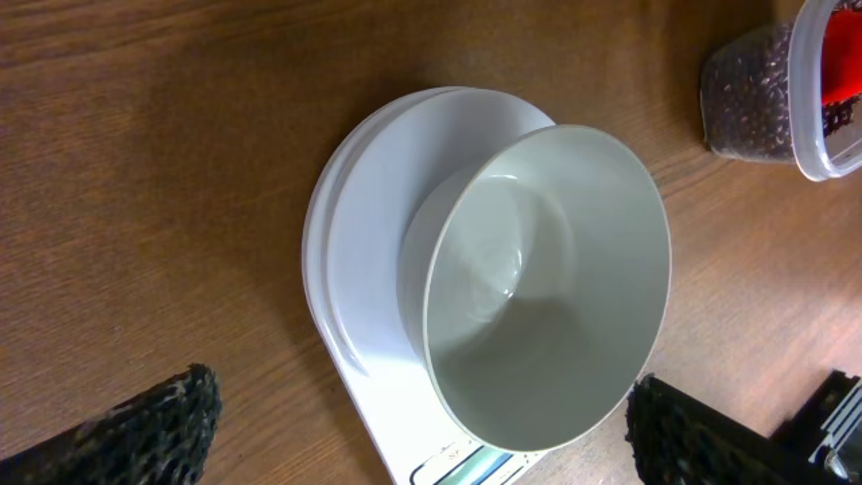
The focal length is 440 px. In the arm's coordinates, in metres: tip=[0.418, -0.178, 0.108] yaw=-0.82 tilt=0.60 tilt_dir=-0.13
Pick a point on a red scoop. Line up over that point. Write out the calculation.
Red scoop: pixel (839, 92)
Going straight down, the gripper lands at: (328, 312)
Offset right in the image ≈ 0.359 m
Offset up in the image ≈ 0.123 m
Image right, in the arm's axes = (cos(yaw), sin(yaw)) = (cos(-0.82), sin(-0.82)) = (0.682, -0.731)
Image up, in the arm's axes = (-sin(yaw), cos(yaw)) = (0.731, 0.682)
Move = offset right × image right + offset up × image up = 0.359 × (0.682, -0.731) + 0.123 × (0.731, 0.682) = (0.335, -0.179) m
New position = tip + move = (0.418, -0.178) + (0.335, -0.179) = (0.753, -0.357) m
Length of the move = √(0.335² + (-0.179)²) = 0.380 m
Lined up already (within 0.02 m)? 0.380 ≥ 0.02, so no
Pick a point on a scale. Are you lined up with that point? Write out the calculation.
Scale: pixel (441, 128)
Going straight down, the gripper lands at: (328, 312)
Offset right in the image ≈ 0.046 m
Offset up in the image ≈ 0.072 m
Image right, in the arm's axes = (cos(yaw), sin(yaw)) = (cos(-0.82), sin(-0.82)) = (0.682, -0.731)
Image up, in the arm's axes = (-sin(yaw), cos(yaw)) = (0.731, 0.682)
Move = offset right × image right + offset up × image up = 0.046 × (0.682, -0.731) + 0.072 × (0.731, 0.682) = (0.084, 0.015) m
New position = tip + move = (0.418, -0.178) + (0.084, 0.015) = (0.502, -0.163) m
Length of the move = √(0.084² + 0.015²) = 0.085 m
Lined up (within 0.02 m)? 0.085 ≥ 0.02, so no
